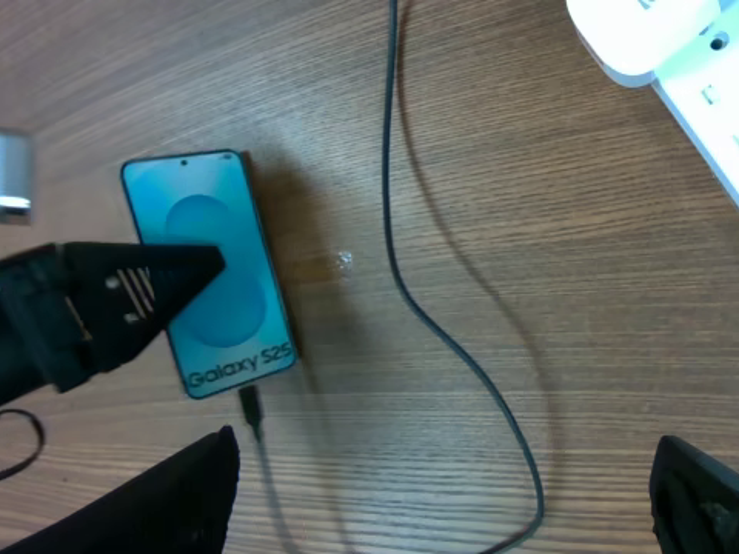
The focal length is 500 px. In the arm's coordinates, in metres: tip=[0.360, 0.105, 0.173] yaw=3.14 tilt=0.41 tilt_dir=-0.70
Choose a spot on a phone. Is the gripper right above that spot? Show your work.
Phone: at (188, 191)
Going straight down, the gripper lands at: (556, 286)
Gap right in the image ≈ -0.217 m
Gap up in the image ≈ 0.051 m
Image right, in the arm's axes = (cos(yaw), sin(yaw)) = (cos(3.14), sin(3.14)) = (-1.000, 0.002)
Image up, in the arm's axes = (-sin(yaw), cos(yaw)) = (-0.002, -1.000)
Move = gap right × image right + gap up × image up = -0.217 × (-1.000, 0.002) + 0.051 × (-0.002, -1.000) = (0.217, -0.051) m
New position = tip + move = (0.360, 0.105) + (0.217, -0.051) = (0.577, 0.054) m
Length of the move = √(0.217² + (-0.051)²) = 0.223 m
Lined up (within 0.02 m)? 0.223 ≥ 0.02, so no
